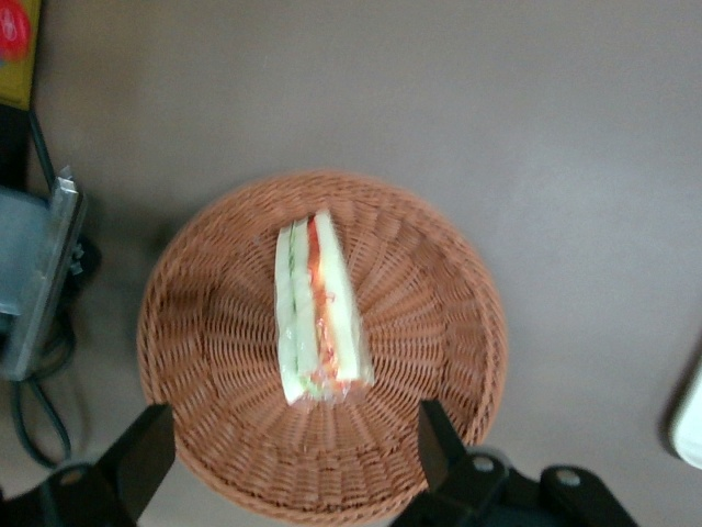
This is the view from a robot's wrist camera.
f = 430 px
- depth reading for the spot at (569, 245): 37.1 centimetres
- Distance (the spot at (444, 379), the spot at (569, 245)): 16.1 centimetres
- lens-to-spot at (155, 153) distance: 36.9 centimetres
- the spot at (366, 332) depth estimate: 36.6 centimetres
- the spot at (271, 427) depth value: 38.9 centimetres
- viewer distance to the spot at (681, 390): 38.7 centimetres
